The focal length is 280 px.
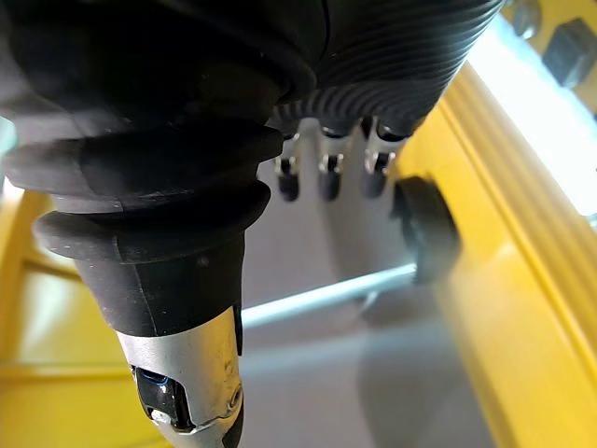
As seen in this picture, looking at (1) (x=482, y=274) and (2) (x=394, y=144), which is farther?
(1) (x=482, y=274)

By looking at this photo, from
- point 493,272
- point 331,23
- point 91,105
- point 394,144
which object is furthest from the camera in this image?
point 493,272

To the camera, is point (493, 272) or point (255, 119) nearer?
point (255, 119)

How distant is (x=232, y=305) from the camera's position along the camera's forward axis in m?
0.083

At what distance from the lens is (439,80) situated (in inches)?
3.64

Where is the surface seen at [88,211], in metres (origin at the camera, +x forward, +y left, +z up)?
(0.056, 0.041, 0.005)

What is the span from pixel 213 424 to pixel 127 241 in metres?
0.079

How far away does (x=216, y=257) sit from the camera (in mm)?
70

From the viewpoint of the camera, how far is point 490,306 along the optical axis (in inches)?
8.45

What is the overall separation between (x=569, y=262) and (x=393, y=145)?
139 millimetres

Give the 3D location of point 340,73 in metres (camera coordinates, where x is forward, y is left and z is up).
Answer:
(0.085, -0.015, 0.049)

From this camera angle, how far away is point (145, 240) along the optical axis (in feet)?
0.183

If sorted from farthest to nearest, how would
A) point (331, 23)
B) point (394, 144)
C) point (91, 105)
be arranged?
point (394, 144), point (331, 23), point (91, 105)

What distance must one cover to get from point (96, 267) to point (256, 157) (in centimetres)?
4.3

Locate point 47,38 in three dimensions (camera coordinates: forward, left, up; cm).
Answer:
(4.2, 3.7, 3.0)

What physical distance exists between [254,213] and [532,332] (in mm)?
209

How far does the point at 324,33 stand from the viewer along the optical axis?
6.6cm

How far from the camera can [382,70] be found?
84 millimetres

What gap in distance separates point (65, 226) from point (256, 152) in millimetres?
42

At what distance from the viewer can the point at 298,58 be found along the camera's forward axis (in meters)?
0.063

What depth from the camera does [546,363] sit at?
0.169 metres

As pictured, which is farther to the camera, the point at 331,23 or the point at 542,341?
the point at 542,341

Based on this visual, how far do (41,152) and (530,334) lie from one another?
0.252 m
